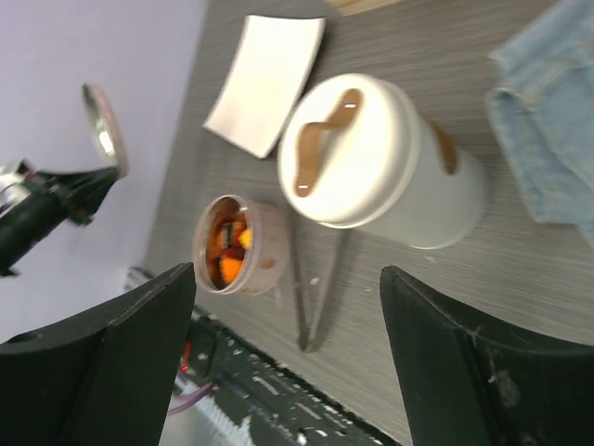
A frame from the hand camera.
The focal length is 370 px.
Measured sideways from the fingers, the position of the round white lid at pixel x=369, y=157 is 5.1 centimetres to the right.
For the fingertips to be even with the denim cloth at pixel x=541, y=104, the arm must advance 14.8 centimetres.
Along the gripper's pointing direction, the round white lid at pixel x=369, y=157 lies ahead of the fingertips by 10.0 centimetres.
